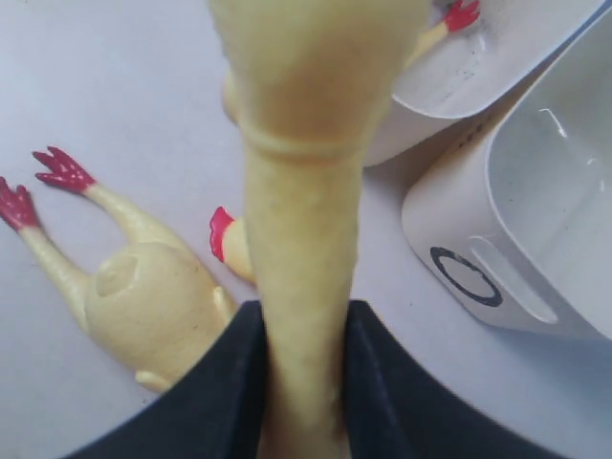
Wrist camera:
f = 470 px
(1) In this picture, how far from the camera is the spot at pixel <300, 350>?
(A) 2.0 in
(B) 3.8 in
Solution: B
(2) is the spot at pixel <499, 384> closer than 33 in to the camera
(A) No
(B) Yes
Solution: B
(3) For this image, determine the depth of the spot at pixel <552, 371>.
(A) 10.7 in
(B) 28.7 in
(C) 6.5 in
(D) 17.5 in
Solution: D
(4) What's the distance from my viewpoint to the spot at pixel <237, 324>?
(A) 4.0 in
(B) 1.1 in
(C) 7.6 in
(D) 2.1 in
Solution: A
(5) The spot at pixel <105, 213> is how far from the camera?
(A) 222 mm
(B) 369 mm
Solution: B
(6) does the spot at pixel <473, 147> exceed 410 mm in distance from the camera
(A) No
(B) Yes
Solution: A
